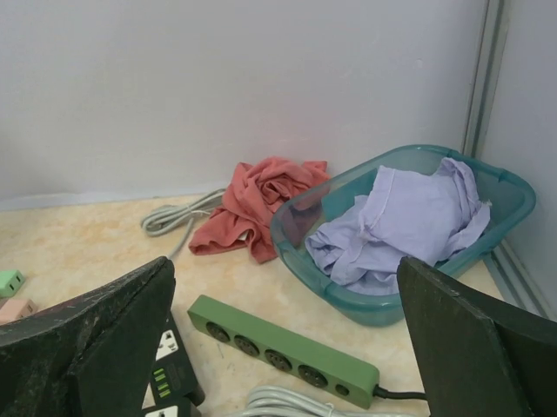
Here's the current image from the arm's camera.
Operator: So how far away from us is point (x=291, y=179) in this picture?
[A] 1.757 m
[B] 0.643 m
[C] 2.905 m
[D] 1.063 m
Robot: [B]
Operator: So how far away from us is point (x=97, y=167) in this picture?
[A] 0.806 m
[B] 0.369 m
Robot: [A]
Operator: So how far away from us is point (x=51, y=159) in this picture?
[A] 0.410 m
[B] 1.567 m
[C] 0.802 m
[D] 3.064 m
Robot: [C]
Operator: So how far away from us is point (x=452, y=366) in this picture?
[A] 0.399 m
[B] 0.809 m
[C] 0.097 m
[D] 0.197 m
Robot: [C]
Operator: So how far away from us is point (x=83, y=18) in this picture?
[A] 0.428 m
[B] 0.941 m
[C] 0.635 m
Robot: [C]
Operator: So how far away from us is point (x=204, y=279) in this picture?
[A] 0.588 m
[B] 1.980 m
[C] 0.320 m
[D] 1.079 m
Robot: [A]
